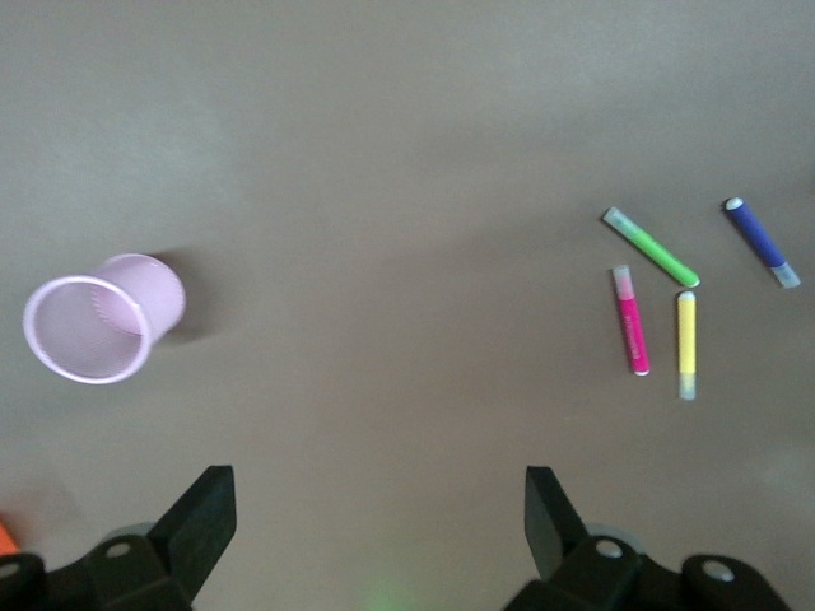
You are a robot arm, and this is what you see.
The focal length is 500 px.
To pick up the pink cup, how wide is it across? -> 0.086 metres
